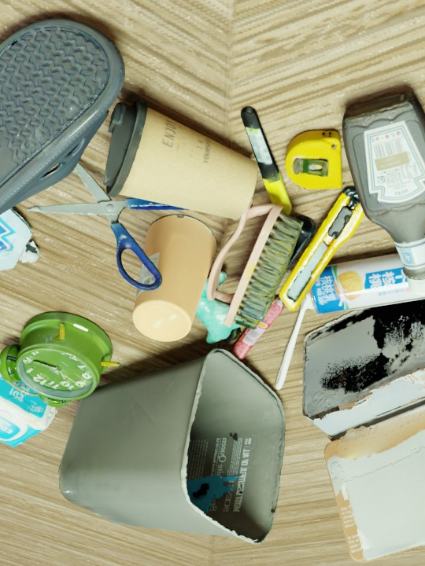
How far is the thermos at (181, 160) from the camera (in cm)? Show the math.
Edge pixels: (109, 145), (259, 173)
True size across the view ≈ 14.3 cm
Size in pixels = √((259 − 109)² + (173 − 145)²) = 153 px
Focal length ≈ 720 px
Depth = focal length × true size ÷ size in pixels = 720 × 14.3 ÷ 153 = 67.3 cm
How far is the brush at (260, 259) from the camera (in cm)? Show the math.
Edge pixels: (281, 206), (222, 324)
True size across the view ≈ 13.6 cm
Size in pixels = √((281 − 222)² + (324 − 206)²) = 132 px
Depth = focal length × true size ÷ size in pixels = 720 × 13.6 ÷ 132 = 74.2 cm
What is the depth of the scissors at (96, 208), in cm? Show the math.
Edge pixels: (39, 206), (154, 290)
True size across the view ≈ 14.0 cm
Size in pixels = √((154 − 39)² + (290 − 206)²) = 142 px
Depth = focal length × true size ÷ size in pixels = 720 × 14.0 ÷ 142 = 71.0 cm
